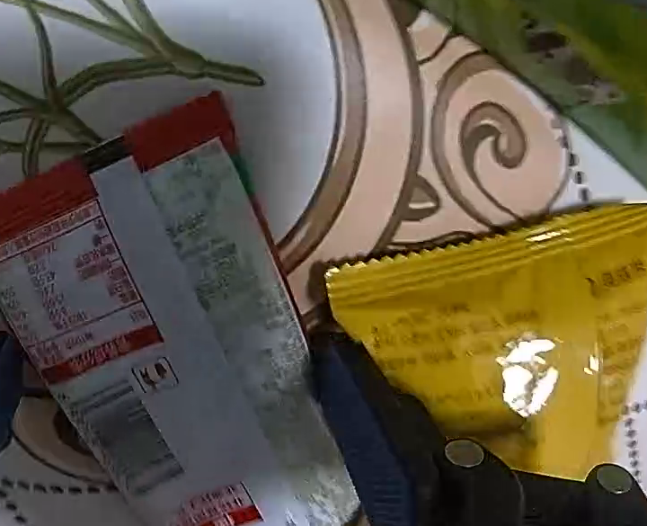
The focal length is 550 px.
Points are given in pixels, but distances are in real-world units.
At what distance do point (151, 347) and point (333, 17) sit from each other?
0.238 feet

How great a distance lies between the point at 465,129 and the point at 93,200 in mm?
77

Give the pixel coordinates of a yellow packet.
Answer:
[523,334]

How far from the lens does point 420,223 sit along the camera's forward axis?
0.114m

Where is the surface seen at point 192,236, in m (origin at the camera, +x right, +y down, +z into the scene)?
(-0.023, -0.005, 0.096)

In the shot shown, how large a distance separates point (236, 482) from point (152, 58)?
87 mm

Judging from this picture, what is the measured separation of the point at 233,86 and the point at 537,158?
0.235ft

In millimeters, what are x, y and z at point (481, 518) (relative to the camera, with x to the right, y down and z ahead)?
(23, 33, 66)

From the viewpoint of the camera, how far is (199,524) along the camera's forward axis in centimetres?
10.8

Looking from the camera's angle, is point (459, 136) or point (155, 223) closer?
point (155, 223)

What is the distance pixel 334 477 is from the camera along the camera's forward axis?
0.114 m

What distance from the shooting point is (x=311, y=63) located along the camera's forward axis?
10.3cm

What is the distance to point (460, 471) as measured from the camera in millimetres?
74

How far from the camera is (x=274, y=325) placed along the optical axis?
0.342 ft

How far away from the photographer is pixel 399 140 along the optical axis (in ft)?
0.362

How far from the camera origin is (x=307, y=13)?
101 millimetres

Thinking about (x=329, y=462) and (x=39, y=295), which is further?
(x=329, y=462)
